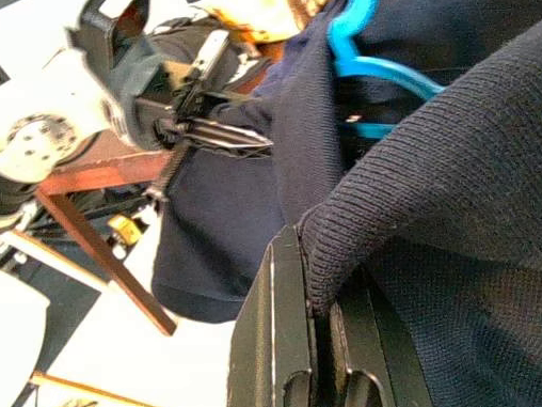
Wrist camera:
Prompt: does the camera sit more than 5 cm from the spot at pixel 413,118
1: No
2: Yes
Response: 2

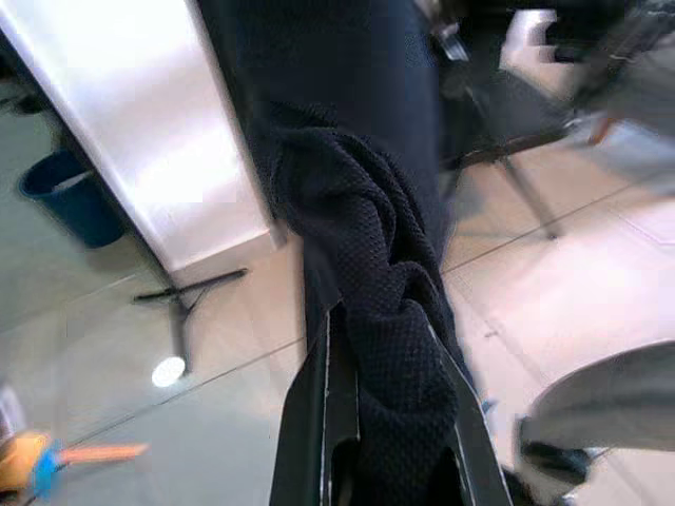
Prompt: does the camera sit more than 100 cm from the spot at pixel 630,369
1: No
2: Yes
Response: 1

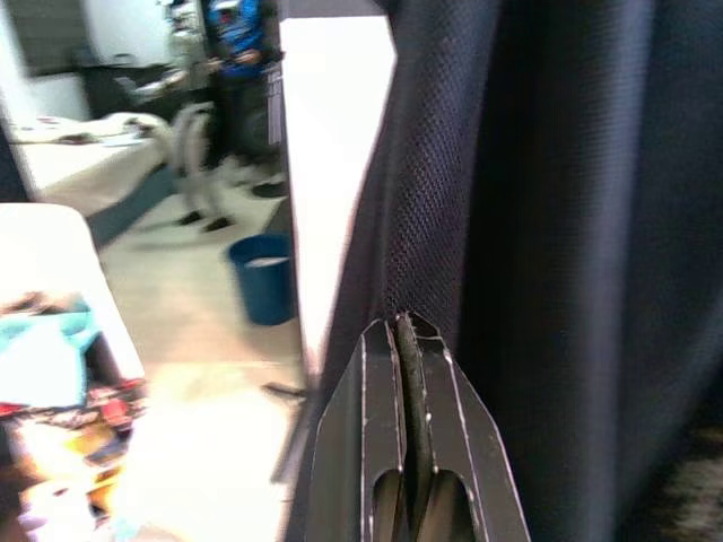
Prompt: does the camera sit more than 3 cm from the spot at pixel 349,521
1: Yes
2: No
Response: 1

